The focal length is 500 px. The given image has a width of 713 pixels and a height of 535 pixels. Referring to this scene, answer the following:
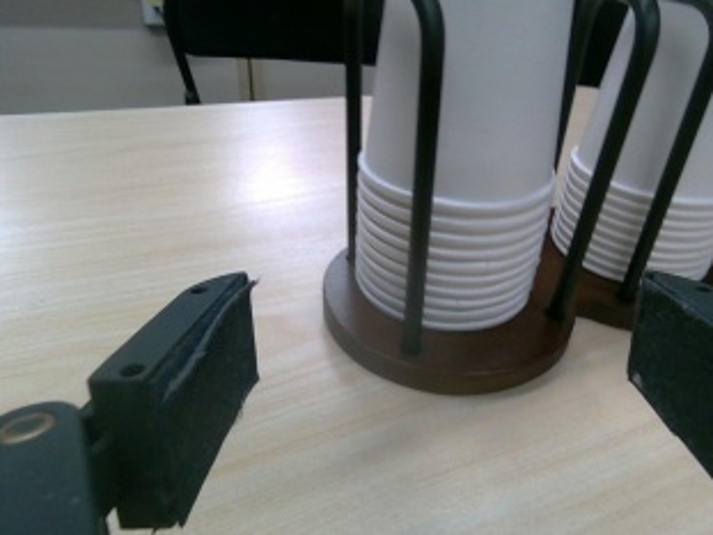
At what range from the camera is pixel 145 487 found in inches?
2.65

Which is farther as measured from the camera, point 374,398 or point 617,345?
point 617,345

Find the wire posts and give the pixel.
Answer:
(422, 166)

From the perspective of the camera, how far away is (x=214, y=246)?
0.857 feet

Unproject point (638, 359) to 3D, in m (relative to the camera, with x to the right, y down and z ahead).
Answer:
(0.054, 0.018, 0.091)

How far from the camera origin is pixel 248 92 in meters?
1.52

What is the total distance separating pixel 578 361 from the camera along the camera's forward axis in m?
0.19

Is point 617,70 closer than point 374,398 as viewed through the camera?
No

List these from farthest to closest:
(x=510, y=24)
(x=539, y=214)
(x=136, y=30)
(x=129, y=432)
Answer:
(x=136, y=30)
(x=539, y=214)
(x=510, y=24)
(x=129, y=432)

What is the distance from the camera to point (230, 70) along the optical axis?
1470 mm

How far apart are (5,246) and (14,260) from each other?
1.6 centimetres

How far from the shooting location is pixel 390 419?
168 mm

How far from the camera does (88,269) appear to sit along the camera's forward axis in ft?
0.79

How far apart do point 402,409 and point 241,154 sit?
0.863 ft

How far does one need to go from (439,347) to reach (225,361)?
4.39 inches

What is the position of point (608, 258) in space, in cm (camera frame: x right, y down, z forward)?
(11.4, -0.4, 21.6)

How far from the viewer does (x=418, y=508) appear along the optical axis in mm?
141
